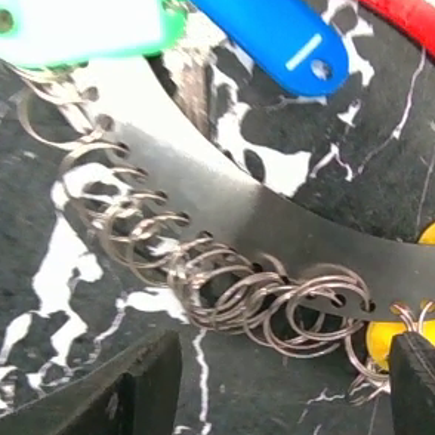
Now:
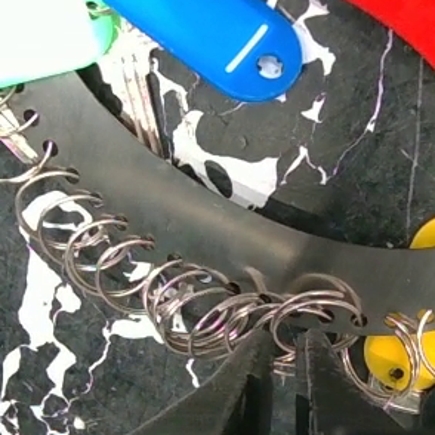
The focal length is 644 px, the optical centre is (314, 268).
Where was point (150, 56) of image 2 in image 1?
[210, 51]
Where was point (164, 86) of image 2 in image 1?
[218, 79]
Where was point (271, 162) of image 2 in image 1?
[304, 156]
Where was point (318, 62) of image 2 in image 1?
[358, 74]
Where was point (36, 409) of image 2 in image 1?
[33, 377]
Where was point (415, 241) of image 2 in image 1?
[422, 238]
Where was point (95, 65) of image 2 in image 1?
[160, 53]
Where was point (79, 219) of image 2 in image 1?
[114, 192]
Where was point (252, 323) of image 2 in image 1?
[268, 303]
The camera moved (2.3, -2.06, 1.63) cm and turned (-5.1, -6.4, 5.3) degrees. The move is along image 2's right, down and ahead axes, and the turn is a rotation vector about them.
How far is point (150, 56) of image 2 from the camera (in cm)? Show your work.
Same point in image 1: (210, 51)
Lens distortion: small
Corrected for the turn = (210, 51) rotated by (5.1, 6.4, -5.3) degrees = (258, -4)
Shift in x = 258 − 150 = 108 px
Pixels from centre = 258 − 314 = -56 px
Depth = (focal length × move right − pixels from centre × move ahead) ÷ shift = (644 × 2.3 − (-56) × 1.63) ÷ 108 = (1481.2 − (-91.28)) ÷ 108 = 1572.48 ÷ 108 = 14.6 cm
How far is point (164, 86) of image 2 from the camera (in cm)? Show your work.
Same point in image 1: (218, 79)
Lens distortion: small
Corrected for the turn = (218, 79) rotated by (5.1, 6.4, -5.3) degrees = (269, 24)
Shift in x = 269 − 164 = 105 px
Pixels from centre = 269 − 314 = -45 px
Depth = (focal length × move right − pixels from centre × move ahead) ÷ shift = (644 × 2.3 − (-45) × 1.63) ÷ 105 = (1481.2 − (-73.35)) ÷ 105 = 1554.55 ÷ 105 = 14.8 cm
